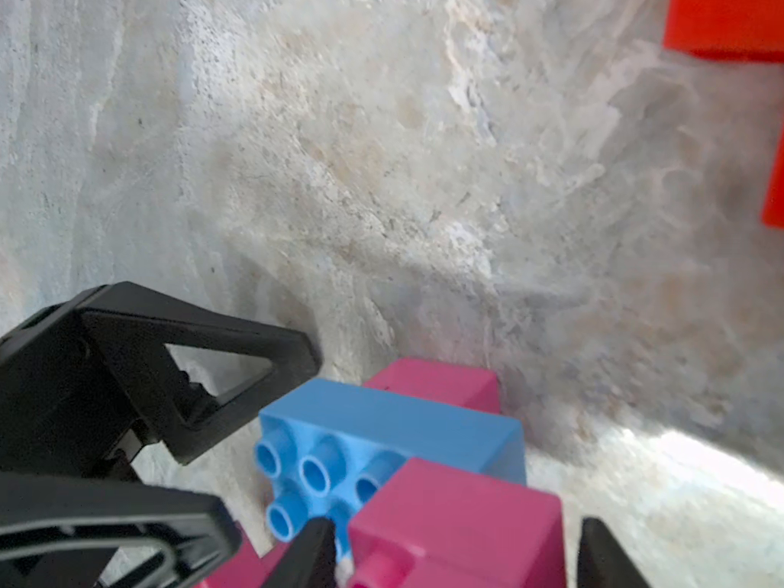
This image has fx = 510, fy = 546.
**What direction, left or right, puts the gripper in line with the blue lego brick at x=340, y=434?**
Left

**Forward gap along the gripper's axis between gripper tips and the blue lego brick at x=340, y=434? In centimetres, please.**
2.1 centimetres

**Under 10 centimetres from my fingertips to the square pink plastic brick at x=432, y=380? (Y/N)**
Y

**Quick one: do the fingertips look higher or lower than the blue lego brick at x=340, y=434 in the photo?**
Lower

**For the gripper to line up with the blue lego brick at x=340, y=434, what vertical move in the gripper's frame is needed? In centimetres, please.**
0.5 centimetres up

